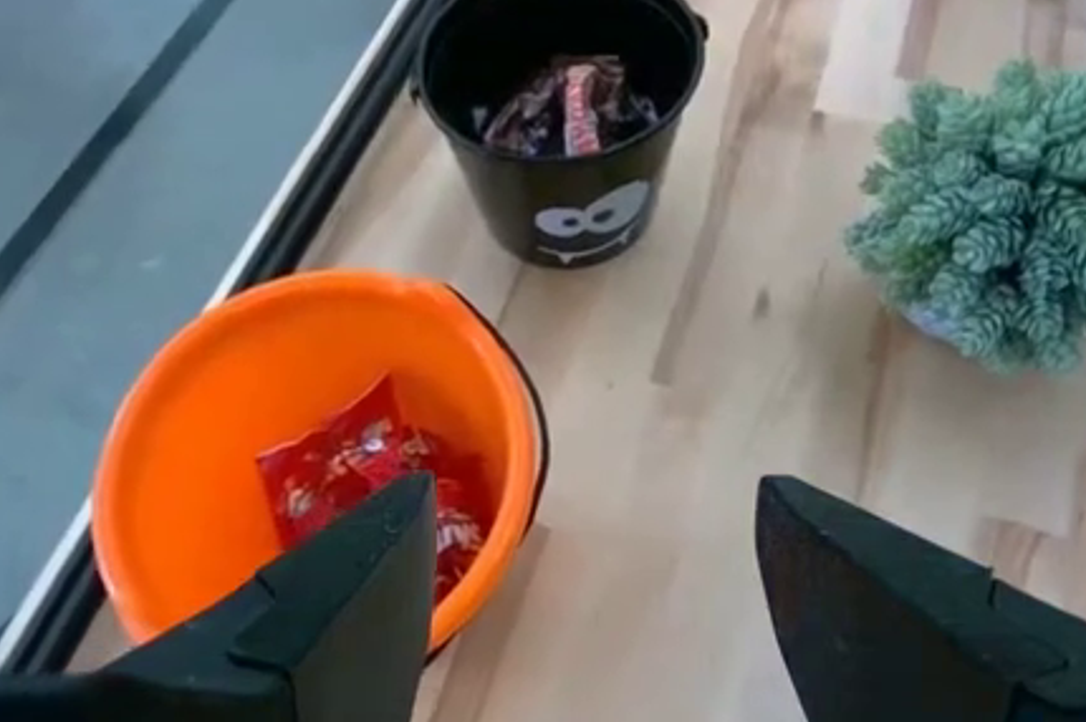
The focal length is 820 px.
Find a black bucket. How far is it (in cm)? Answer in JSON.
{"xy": [564, 6], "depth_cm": 46.5}
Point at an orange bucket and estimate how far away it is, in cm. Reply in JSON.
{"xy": [296, 344], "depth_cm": 36.4}
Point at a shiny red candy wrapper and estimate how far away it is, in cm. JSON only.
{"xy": [324, 470], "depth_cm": 38.2}
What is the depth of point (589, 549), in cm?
41.8
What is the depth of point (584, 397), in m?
0.455
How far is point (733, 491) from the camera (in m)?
0.424
